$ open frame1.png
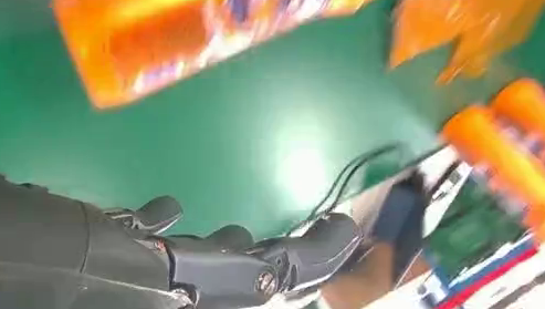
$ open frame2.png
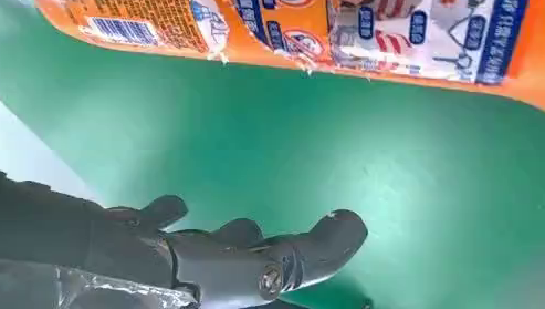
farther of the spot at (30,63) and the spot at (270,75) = The spot at (30,63)
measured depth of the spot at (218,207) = 54.3 cm
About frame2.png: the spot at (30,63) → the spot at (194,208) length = 25.3 cm
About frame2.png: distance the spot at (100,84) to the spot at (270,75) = 18.7 cm
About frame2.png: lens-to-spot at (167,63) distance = 32.6 cm
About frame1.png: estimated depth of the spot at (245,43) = 33.3 cm
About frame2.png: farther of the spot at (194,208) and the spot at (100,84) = The spot at (194,208)
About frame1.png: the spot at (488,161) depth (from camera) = 78.6 cm
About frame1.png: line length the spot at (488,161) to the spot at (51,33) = 68.9 cm
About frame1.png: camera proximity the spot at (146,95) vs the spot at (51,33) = The spot at (51,33)
